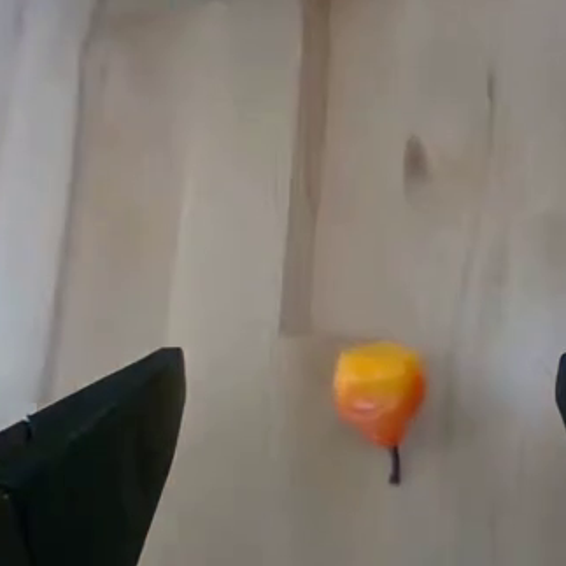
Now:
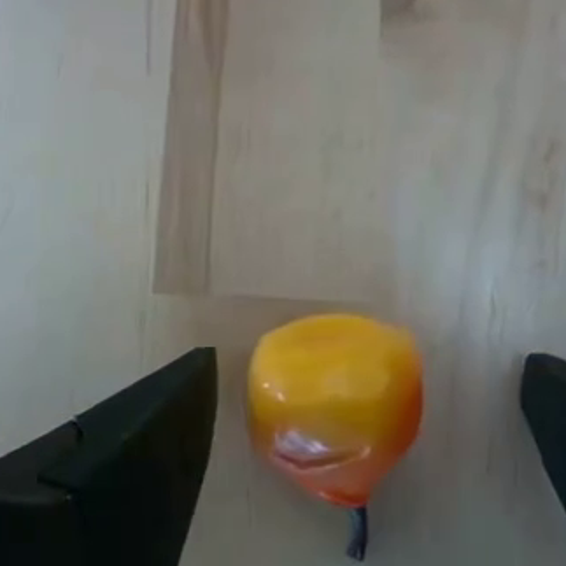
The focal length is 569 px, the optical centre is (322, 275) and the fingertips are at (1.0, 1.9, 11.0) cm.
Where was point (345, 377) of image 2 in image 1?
[385, 369]
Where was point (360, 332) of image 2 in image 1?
[392, 349]
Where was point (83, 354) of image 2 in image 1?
[239, 370]
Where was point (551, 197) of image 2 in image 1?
[504, 278]
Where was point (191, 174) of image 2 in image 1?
[300, 268]
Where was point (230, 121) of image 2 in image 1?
[321, 239]
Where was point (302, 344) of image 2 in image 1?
[364, 355]
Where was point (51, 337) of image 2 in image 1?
[221, 361]
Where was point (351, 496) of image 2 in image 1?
[389, 437]
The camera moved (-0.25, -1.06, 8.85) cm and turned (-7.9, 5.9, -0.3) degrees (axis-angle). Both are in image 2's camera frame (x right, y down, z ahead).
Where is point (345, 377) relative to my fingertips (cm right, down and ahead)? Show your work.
Match in image 1: (385, 369)
Lens distortion: small
Without the rotation = (385, 369) rotated by (7.9, -5.9, 0.3) degrees = (325, 289)
Shift in y = 289 - 377 = -88 px
Pixels from centre = 289 - 275 = 14 px
Depth = (focal length * move down - pixels from centre * move ahead) / shift = (569 * (-1.06) - 14 * 8.85) / (-88) = (-603.14 - 123.9) / (-88) = -727.04 / (-88) = 8.3 cm
Right of the camera = (x - centre x) * depth / focal length = (345 - 322) * 8.3 / 569 = 0.3 cm
Down from the camera = (y - centre y) * depth / focal length = (377 - 275) * 8.3 / 569 = 1.5 cm
From the fingertips = (right, down, depth) - fingertips = (0.3, 1.5, 8.3) - (1.0, 1.9, 11.0) = (-0.7, -0.4, -2.7) cm
Between the fingers? maybe
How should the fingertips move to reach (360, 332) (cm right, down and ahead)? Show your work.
Match in image 1: (392, 349)
Lens distortion: small
Without the rotation = (392, 349) rotated by (7.9, -5.9, 0.3) degrees = (332, 270)
Shift in y = 270 - 332 = -62 px
Pixels from centre = 270 - 275 = -5 px
Depth = (focal length * move down - pixels from centre * move ahead) / shift = (569 * (-1.06) - (-5) * 8.85) / (-62) = (-603.14 - (-44.25)) / (-62) = -558.89 / (-62) = 9.0 cm
Right of the camera = (x - centre x) * depth / focal length = (360 - 322) * 9.0 / 569 = 0.6 cm
Down from the camera = (y - centre y) * depth / focal length = (332 - 275) * 9.0 / 569 = 0.9 cm
From the fingertips = (right, down, depth) - fingertips = (0.6, 0.9, 9.0) - (1.0, 1.9, 11.0) = (-0.4, -1.0, -2.0) cm
Between the fingers? maybe
